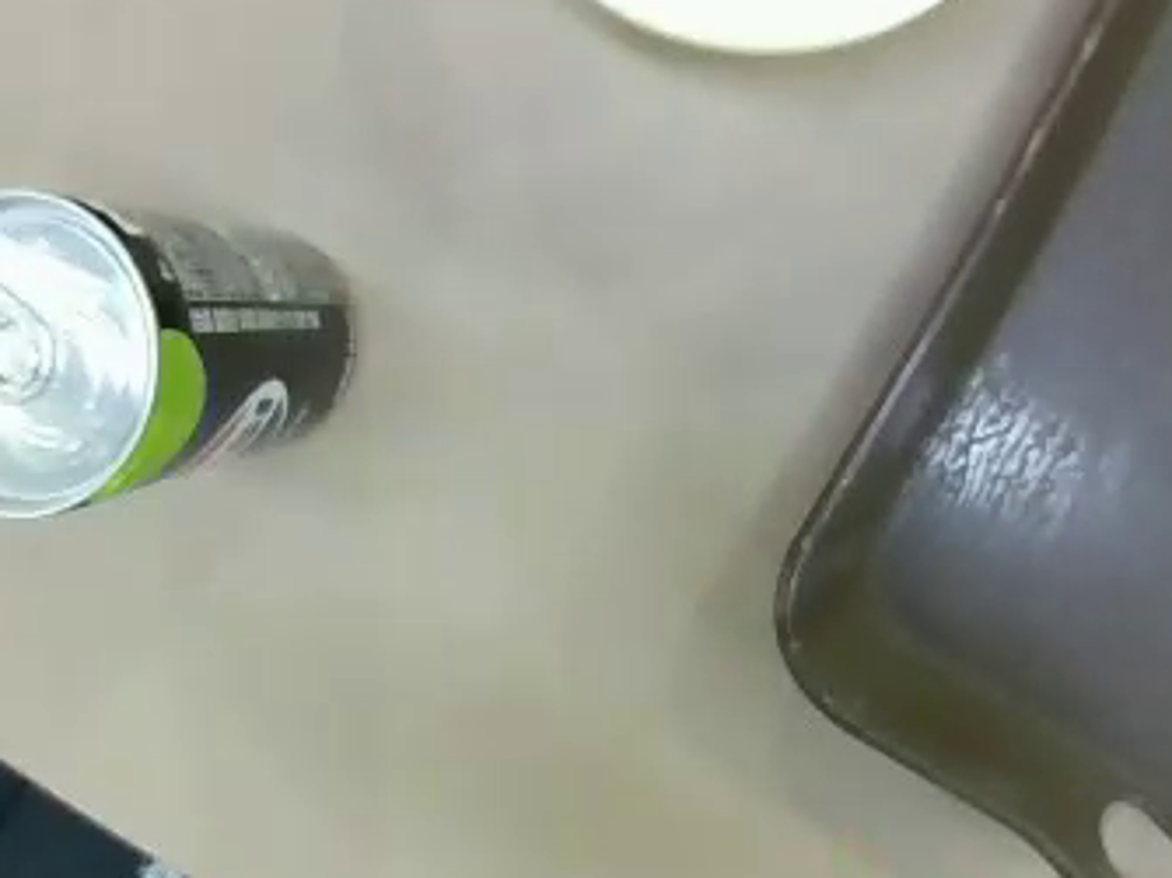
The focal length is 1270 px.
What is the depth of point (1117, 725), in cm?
27.6
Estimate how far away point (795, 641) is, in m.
0.262
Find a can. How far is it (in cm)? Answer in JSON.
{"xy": [71, 351], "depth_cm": 18.1}
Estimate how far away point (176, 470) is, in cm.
21.2
